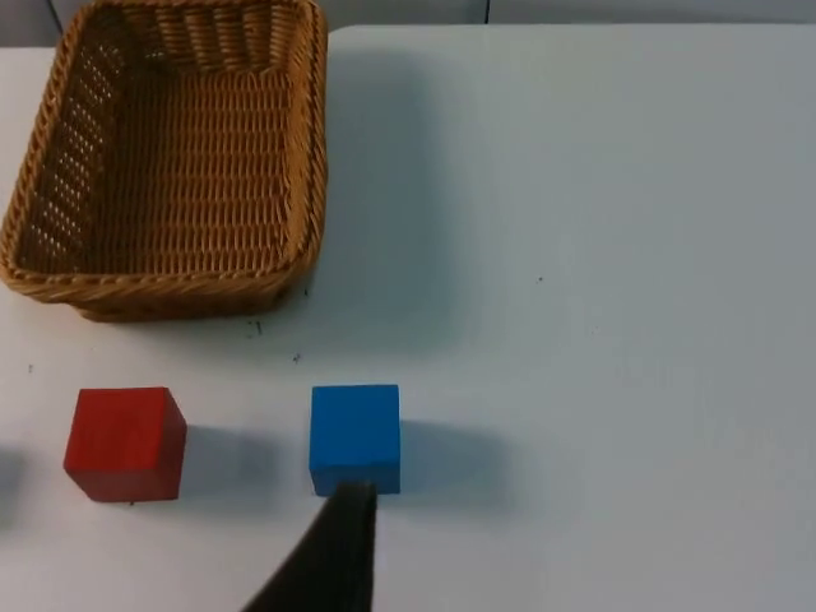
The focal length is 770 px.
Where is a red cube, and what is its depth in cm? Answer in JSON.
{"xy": [129, 432], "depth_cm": 43.2}
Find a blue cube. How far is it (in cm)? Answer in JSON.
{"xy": [355, 420], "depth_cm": 43.8}
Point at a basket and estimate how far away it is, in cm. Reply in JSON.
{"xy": [168, 200], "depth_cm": 58.9}
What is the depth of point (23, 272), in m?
0.469
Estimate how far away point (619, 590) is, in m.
0.437
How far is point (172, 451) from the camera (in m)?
0.454
